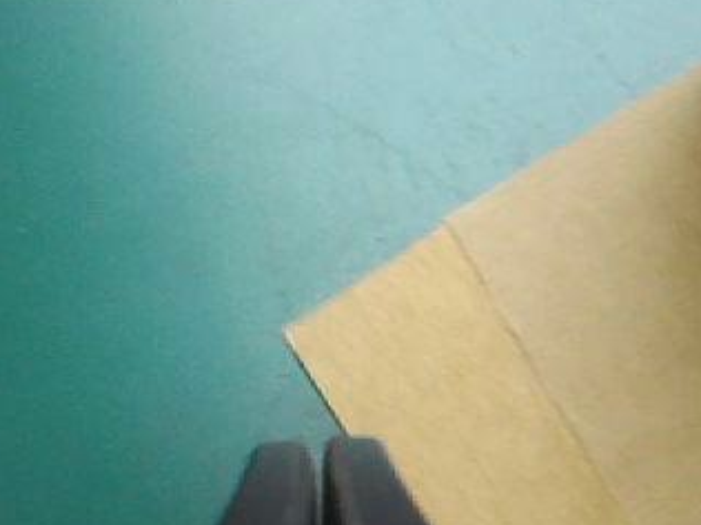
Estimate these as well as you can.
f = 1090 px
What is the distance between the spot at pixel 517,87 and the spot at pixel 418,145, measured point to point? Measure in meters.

0.051 meters

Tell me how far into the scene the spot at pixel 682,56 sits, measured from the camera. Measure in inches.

18.5 inches

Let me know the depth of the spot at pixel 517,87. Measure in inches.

18.2 inches

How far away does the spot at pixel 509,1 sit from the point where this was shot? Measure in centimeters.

48.4 centimeters

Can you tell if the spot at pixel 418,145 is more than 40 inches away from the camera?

No

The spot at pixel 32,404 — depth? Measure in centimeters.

40.0 centimeters

